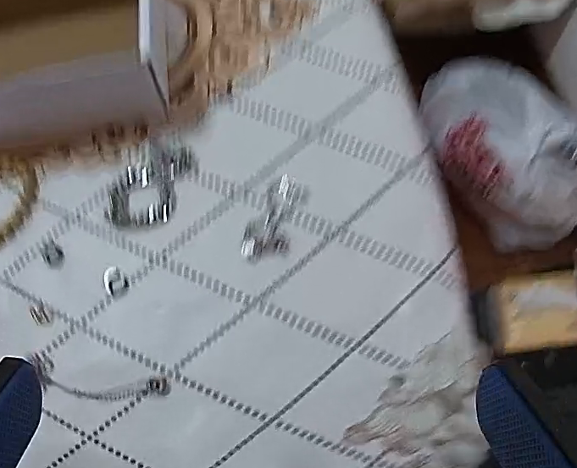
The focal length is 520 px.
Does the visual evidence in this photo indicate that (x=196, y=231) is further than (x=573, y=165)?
No

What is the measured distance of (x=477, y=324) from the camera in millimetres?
734

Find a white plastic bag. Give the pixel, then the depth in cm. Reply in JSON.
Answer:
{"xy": [507, 155], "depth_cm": 63.2}

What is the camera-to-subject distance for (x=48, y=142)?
0.333 metres

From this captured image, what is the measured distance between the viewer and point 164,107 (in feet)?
1.073

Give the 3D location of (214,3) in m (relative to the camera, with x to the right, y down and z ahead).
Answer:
(-0.055, -0.175, 0.368)

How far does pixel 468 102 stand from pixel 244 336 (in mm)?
570

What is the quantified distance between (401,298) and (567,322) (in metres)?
0.494

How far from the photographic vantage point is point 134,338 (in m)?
0.297

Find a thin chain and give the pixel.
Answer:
(105, 396)

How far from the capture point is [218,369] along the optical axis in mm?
294

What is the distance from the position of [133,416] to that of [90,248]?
0.108 meters

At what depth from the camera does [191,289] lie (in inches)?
12.06

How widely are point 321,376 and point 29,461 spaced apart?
0.188m

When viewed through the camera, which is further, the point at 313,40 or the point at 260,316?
the point at 313,40

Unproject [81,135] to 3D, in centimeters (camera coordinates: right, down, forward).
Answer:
(-14.1, -6.7, 33.5)

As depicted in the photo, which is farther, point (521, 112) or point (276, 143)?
point (521, 112)

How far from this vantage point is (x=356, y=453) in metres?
0.280

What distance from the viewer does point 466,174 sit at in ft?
2.190
